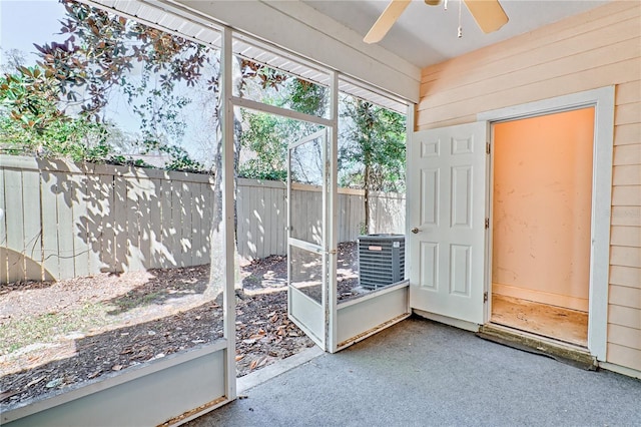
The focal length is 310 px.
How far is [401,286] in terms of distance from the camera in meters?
3.39

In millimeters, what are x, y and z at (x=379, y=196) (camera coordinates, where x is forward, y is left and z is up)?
(3863, -740, 209)

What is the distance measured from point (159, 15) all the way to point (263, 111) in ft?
2.75

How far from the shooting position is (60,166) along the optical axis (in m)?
1.88

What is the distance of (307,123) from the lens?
9.45 ft

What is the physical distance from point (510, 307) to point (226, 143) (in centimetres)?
352

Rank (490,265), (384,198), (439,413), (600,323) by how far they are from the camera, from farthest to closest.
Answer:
(384,198) → (490,265) → (600,323) → (439,413)

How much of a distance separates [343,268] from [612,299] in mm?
2202

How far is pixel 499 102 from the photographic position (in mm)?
2869

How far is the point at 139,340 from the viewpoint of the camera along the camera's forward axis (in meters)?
2.03

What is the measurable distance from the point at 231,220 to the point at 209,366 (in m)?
0.94

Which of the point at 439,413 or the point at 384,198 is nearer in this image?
the point at 439,413

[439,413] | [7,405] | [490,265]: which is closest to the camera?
[7,405]

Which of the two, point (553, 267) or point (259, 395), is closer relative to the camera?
point (259, 395)

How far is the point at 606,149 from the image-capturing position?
230 cm

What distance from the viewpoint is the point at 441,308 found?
3.21 meters

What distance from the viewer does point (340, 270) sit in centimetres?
322

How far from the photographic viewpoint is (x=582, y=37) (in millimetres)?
2418

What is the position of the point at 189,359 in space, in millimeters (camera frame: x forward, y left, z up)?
(1854, 792, -883)

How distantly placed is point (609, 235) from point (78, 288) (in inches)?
147

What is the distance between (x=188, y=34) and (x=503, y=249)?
4115 millimetres

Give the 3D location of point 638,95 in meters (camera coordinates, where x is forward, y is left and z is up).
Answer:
(2.20, -2.29, 0.85)

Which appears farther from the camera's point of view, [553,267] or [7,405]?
[553,267]
